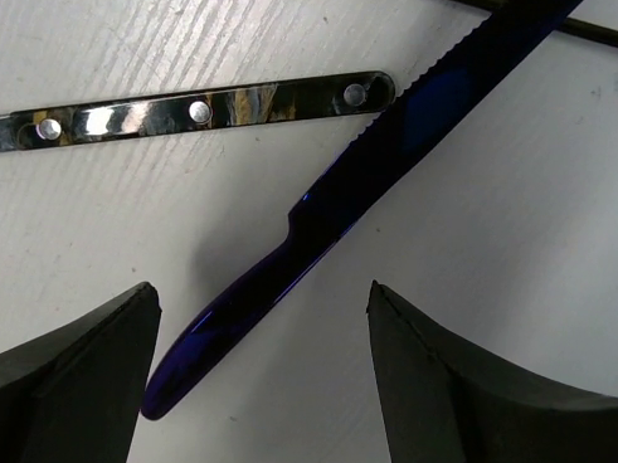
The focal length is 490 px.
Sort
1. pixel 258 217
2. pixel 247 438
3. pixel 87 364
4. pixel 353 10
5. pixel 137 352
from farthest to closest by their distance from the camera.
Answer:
1. pixel 247 438
2. pixel 258 217
3. pixel 353 10
4. pixel 137 352
5. pixel 87 364

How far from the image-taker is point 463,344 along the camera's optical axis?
0.329 ft

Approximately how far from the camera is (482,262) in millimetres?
170

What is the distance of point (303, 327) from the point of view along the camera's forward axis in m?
0.179

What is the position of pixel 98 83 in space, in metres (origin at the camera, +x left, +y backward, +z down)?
(0.066, -0.152, -0.046)

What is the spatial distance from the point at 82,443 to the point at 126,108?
10.1 cm

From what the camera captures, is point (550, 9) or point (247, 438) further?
point (247, 438)

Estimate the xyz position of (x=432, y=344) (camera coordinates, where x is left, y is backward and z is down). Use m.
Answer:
(-0.024, -0.099, 0.022)

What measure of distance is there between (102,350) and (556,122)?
144 mm

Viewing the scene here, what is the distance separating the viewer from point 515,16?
142 mm

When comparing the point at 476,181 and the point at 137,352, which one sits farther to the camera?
the point at 476,181

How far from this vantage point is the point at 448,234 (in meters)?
0.167

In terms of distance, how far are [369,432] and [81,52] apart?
0.170 meters

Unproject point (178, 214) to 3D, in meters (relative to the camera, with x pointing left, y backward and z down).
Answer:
(0.044, -0.165, -0.006)

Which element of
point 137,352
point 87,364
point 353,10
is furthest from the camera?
point 353,10

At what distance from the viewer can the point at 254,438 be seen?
19.5 cm

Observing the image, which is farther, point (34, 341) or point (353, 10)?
point (353, 10)

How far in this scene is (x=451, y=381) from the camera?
8.2 cm

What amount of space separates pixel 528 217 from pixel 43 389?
0.148 meters

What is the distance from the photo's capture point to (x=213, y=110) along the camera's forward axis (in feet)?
0.496

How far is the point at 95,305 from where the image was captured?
17.6 cm

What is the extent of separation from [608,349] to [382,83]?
0.127 meters

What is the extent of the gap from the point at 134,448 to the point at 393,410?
0.129 metres
